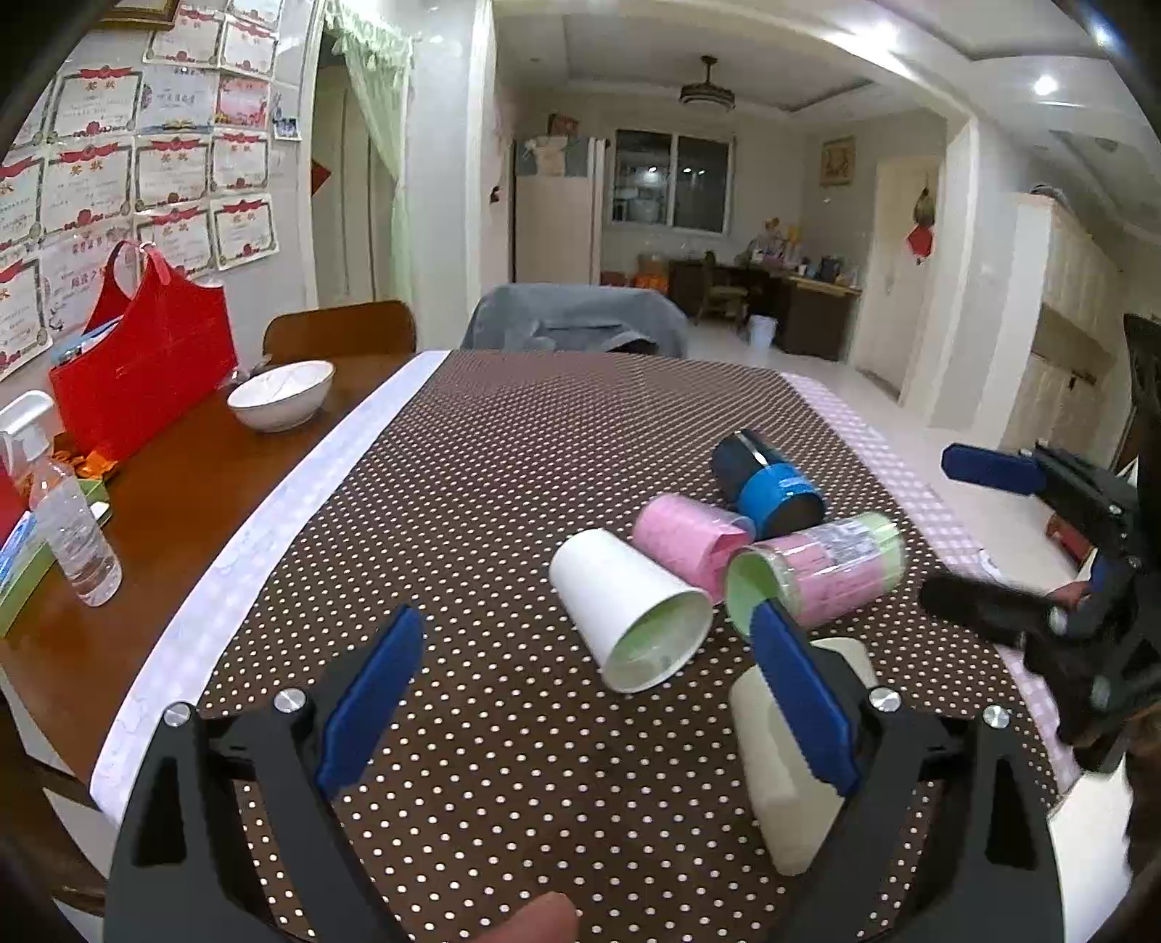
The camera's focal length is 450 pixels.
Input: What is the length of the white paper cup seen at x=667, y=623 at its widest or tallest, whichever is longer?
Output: 0.101 metres
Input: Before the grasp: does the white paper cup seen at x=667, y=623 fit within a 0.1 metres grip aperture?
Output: yes
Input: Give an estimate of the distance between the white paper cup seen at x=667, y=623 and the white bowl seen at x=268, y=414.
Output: 0.536 metres
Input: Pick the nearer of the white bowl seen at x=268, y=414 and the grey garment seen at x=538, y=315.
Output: the white bowl
